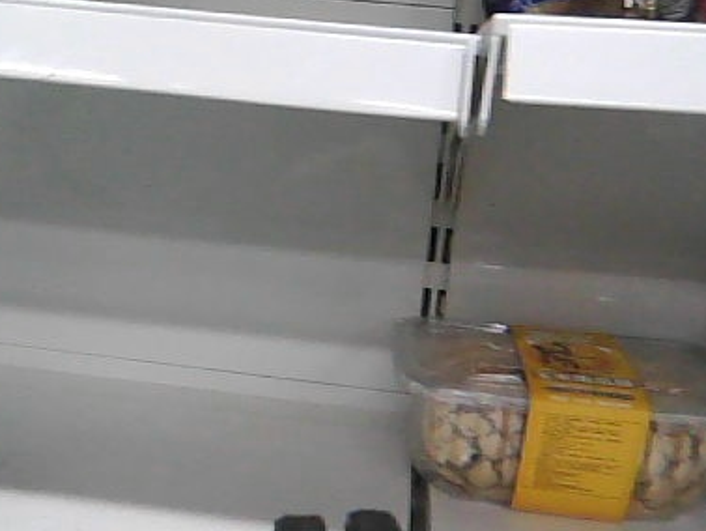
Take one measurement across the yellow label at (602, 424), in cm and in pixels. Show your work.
Physical span ≈ 7.3 cm
Edge pixels: (527, 424), (649, 424)
Span in pixels = 649 - 527 = 122 px
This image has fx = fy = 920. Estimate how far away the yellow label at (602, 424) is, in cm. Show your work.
Distance = focal length × physical span / span in pixels = 920 × 7.3 / 122 = 55.0 cm
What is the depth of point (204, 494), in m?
0.61
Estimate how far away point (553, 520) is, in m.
0.61
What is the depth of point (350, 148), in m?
0.70
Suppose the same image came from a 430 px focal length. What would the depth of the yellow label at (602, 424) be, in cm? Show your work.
Distance = focal length × physical span / span in pixels = 430 × 7.3 / 122 = 25.7 cm
